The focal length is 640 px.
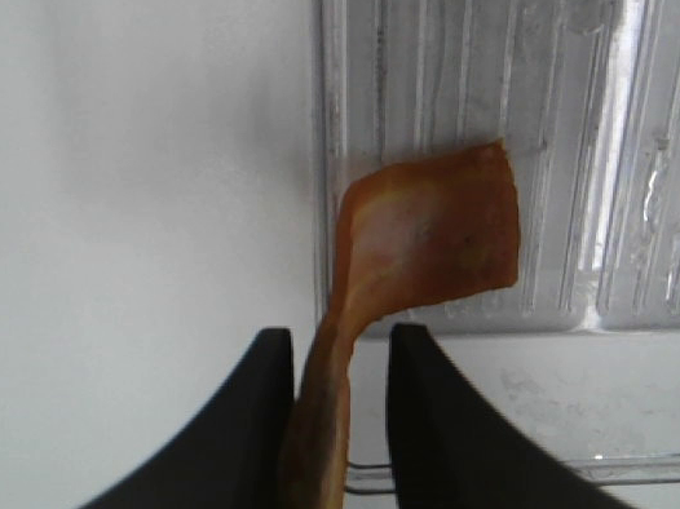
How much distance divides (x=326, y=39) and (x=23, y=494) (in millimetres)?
173

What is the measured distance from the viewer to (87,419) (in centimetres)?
20.2

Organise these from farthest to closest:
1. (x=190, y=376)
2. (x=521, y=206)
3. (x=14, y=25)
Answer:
1. (x=190, y=376)
2. (x=521, y=206)
3. (x=14, y=25)

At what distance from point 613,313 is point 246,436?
0.139 m

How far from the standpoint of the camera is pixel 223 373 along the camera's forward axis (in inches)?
3.89

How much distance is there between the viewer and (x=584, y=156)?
0.559ft

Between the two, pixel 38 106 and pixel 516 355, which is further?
pixel 516 355

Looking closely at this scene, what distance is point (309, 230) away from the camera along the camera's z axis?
17.7 centimetres

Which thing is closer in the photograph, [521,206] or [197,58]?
[197,58]

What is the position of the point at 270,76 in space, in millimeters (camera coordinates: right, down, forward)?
(-17, -45, 158)

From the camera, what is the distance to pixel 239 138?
164mm

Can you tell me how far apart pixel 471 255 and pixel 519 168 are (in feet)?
0.088

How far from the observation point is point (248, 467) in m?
0.090

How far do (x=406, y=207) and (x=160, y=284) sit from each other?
0.239 feet

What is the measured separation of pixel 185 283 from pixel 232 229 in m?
0.022

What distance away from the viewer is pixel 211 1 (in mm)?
149

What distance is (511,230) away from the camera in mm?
174

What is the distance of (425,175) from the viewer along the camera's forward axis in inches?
6.60

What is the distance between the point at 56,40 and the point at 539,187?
0.424ft

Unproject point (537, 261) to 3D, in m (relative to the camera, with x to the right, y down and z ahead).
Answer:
(0.056, 0.002, 0.183)

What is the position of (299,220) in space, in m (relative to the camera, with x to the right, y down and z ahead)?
(-0.011, -0.009, 0.175)

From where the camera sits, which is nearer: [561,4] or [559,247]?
[561,4]

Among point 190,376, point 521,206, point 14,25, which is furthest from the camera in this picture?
point 190,376
